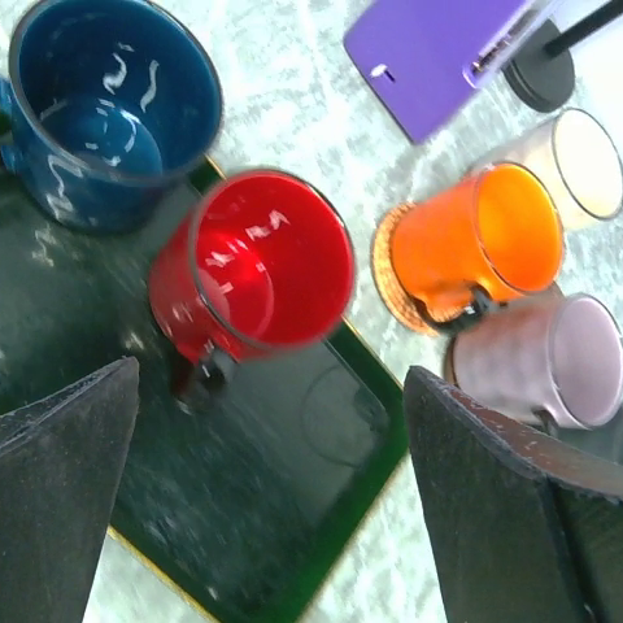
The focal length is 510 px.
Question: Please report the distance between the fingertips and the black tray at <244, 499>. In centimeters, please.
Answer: 17.8 centimetres.

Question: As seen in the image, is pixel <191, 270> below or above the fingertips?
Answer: Above.

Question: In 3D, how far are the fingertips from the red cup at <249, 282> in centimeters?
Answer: 15.7 centimetres.

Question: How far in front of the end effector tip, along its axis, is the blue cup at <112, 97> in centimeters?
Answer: 18.3 centimetres.

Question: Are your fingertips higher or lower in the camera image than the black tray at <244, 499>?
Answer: Higher.

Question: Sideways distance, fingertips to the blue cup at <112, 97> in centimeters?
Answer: 9.4 centimetres to the left.

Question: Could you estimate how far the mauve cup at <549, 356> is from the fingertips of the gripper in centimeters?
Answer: 23.7 centimetres.

